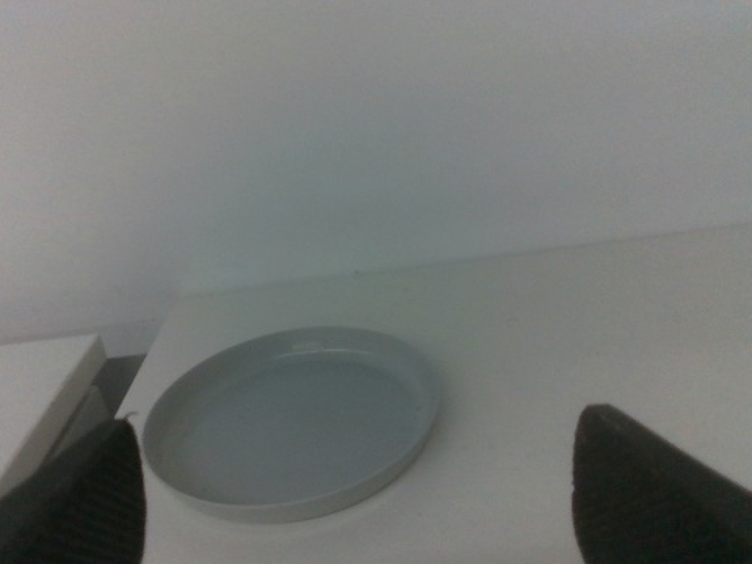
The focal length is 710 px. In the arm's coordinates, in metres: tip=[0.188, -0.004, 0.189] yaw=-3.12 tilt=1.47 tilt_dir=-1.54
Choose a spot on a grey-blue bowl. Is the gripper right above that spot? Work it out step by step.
Grey-blue bowl: pixel (290, 415)
Going straight down, the gripper lands: below the picture
Offset right in the picture ≈ -0.062 m
Offset up in the picture ≈ 0.300 m
Picture right, in the arm's axes = (cos(yaw), sin(yaw)) = (cos(-3.12), sin(-3.12)) = (-1.000, -0.022)
Picture up, in the arm's axes = (-sin(yaw), cos(yaw)) = (0.022, -1.000)
Move = offset right × picture right + offset up × picture up = -0.062 × (-1.000, -0.022) + 0.300 × (0.022, -1.000) = (0.069, -0.299) m
Goal = tip + move = (0.188, -0.004) + (0.069, -0.299) = (0.257, -0.303) m
Distance to move = √(0.069² + (-0.299)²) = 0.307 m
Lined up (within 0.02 m)? 0.307 ≥ 0.02, so no
